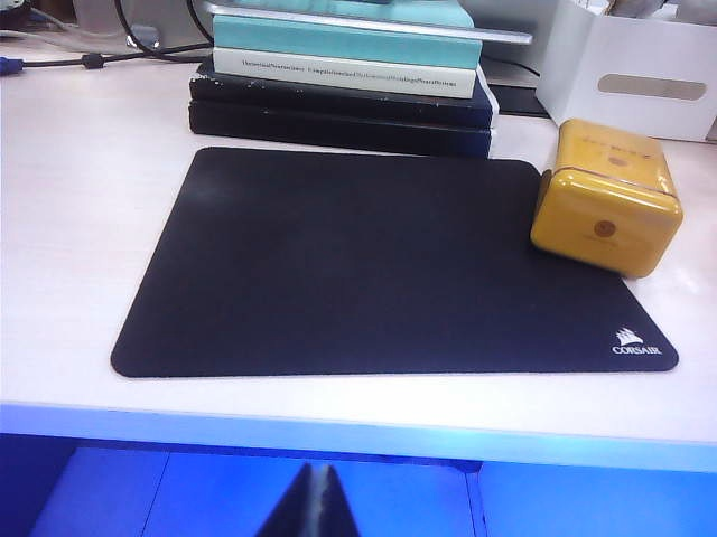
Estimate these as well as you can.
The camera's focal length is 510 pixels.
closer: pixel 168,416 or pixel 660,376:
pixel 168,416
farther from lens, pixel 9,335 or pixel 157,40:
pixel 157,40
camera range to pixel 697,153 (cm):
55.9
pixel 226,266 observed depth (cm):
33.0
